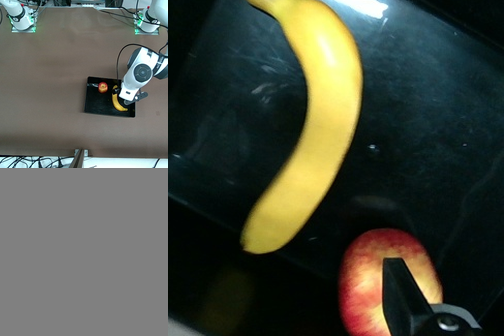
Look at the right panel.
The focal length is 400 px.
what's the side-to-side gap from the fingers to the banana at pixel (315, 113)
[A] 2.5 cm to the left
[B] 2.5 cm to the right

B

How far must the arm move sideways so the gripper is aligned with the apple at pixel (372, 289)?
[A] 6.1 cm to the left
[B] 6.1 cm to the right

B

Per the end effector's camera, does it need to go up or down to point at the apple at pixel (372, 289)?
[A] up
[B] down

B

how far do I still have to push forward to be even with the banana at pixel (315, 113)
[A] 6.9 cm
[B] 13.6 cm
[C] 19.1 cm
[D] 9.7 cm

D

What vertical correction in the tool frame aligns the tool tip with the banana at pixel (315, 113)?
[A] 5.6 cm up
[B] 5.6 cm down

A

